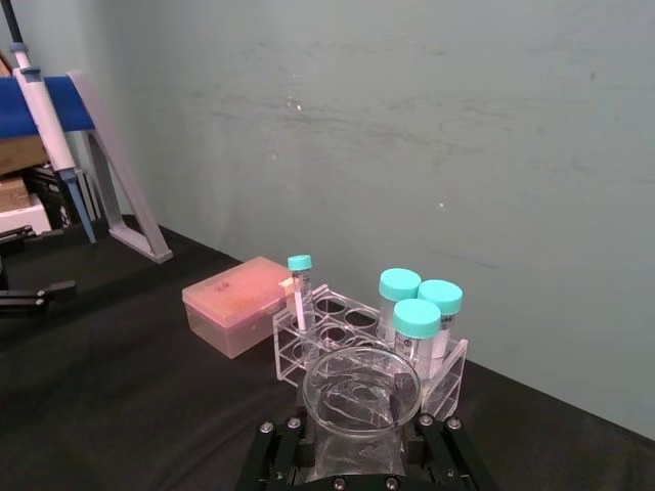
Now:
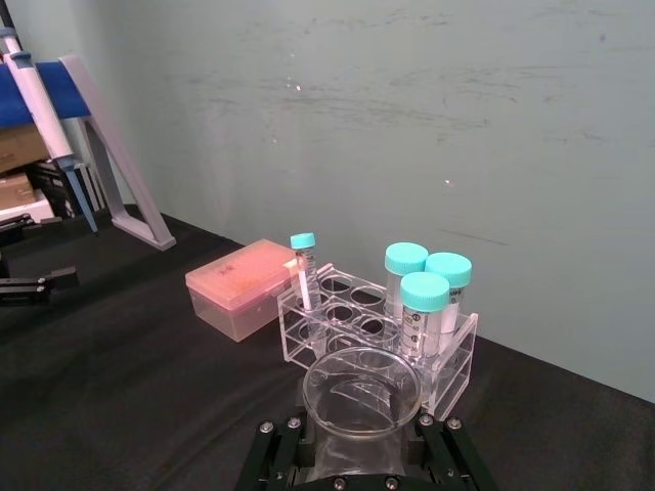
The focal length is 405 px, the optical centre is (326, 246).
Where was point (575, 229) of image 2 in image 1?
[564, 256]
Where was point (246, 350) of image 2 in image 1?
[239, 367]
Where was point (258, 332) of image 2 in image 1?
[252, 350]
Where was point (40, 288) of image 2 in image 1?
[39, 301]
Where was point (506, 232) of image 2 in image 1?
[497, 256]
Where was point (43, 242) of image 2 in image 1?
[40, 251]
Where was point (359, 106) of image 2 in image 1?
[358, 128]
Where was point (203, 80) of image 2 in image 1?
[205, 94]
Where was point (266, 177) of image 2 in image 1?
[264, 192]
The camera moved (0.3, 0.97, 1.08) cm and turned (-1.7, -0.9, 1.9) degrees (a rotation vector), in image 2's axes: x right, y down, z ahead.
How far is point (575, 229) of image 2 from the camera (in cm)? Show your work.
In image 1: (564, 256)
Lens distortion: small
Without the rotation = (564, 256) rotated by (1.7, 0.9, -1.9) degrees = (573, 236)
Disparity in y = 236 − 229 = 7 px, too small to triangulate
Depth ≈ 57.8 cm
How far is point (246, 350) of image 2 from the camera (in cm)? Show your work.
In image 1: (239, 367)
Lens distortion: small
Without the rotation = (239, 367) rotated by (1.7, 0.9, -1.9) degrees = (250, 356)
Disparity in y = 356 − 350 = 6 px, too small to triangulate
Depth ≈ 41.1 cm
